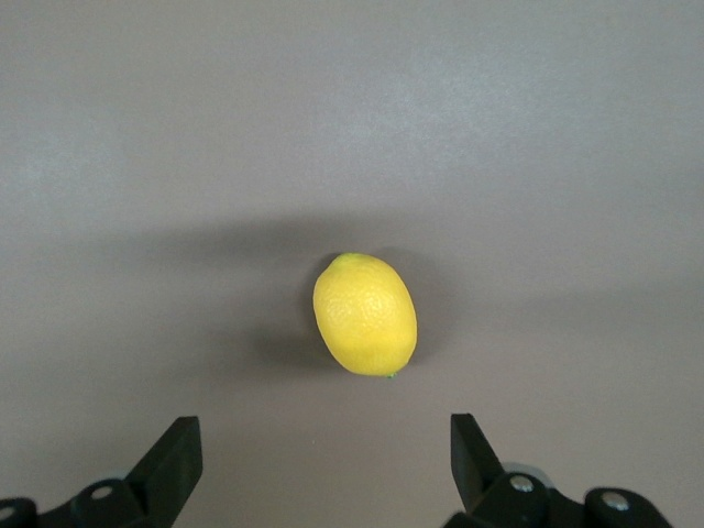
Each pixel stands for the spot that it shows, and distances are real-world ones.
Report the point-to-point distance between the spot at pixel (339, 330) and the spot at pixel (459, 356).
roughly 108 mm
Relative to the camera, is the spot at pixel (234, 369) farther off than the spot at pixel (204, 31)?
Yes
what depth is the spot at pixel (482, 59) at
277 mm.
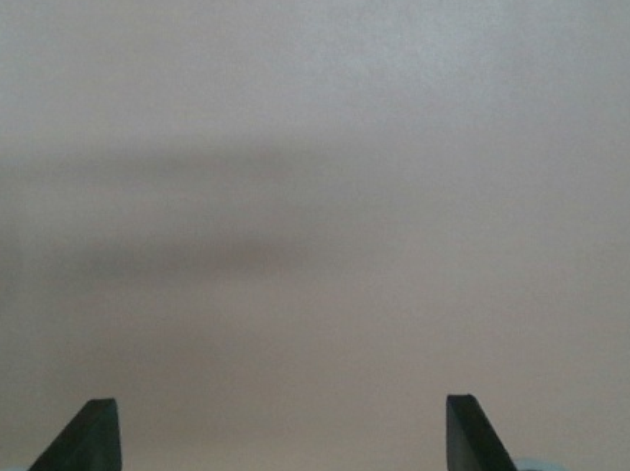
Report the point-to-point distance between the spot at pixel (547, 264) and the spot at pixel (207, 207).
roughly 363 mm
what depth is the spot at pixel (370, 218) at
580 mm.
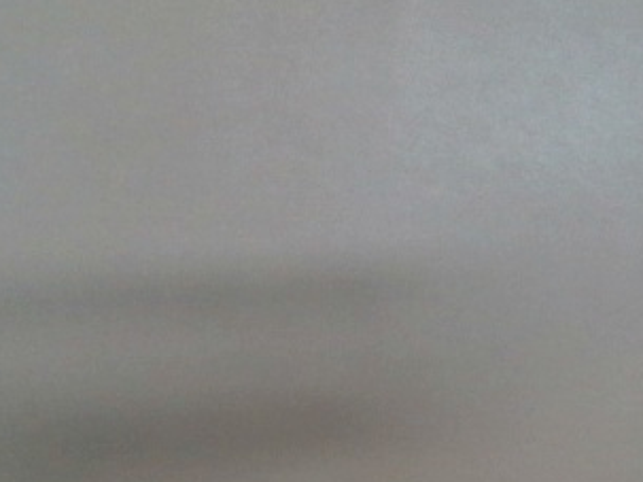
Report the point-to-point distance between the spot at pixel (92, 340) and the spot at pixel (542, 26).
roughly 380 mm
what depth is the spot at pixel (15, 149) at
600 mm.
